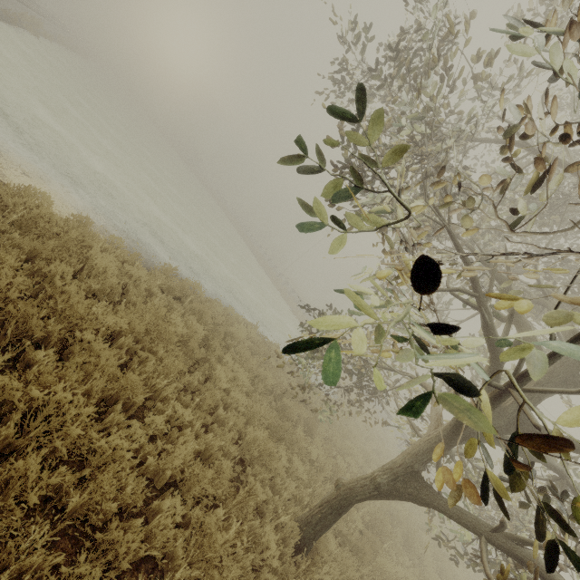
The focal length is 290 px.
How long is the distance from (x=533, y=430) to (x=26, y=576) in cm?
609

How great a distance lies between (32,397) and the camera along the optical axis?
3.12 meters

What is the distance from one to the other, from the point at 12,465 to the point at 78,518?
92 centimetres

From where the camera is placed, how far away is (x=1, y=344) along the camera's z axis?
3.62 m

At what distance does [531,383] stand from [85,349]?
686 cm

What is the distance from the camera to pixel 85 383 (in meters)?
4.02

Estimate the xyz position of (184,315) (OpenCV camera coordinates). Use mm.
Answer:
(-2738, 670, 7520)

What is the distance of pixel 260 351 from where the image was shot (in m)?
10.4

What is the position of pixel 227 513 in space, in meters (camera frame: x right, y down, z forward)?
(-0.96, 3.40, 4.41)

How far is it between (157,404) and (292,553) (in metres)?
3.38

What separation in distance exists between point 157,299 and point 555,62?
7.29 m

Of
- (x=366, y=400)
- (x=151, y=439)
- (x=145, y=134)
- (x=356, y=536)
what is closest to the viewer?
(x=151, y=439)

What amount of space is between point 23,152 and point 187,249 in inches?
283

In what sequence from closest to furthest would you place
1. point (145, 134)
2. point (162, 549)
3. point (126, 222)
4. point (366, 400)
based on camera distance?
point (162, 549)
point (366, 400)
point (126, 222)
point (145, 134)

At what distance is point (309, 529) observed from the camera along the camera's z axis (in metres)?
5.01

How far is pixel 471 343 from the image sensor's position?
1.12 m

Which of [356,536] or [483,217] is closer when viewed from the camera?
[483,217]

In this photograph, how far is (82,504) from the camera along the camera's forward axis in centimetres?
296

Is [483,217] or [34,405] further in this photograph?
[483,217]

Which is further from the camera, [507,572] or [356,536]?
[356,536]

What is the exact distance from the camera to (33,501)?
2463 millimetres
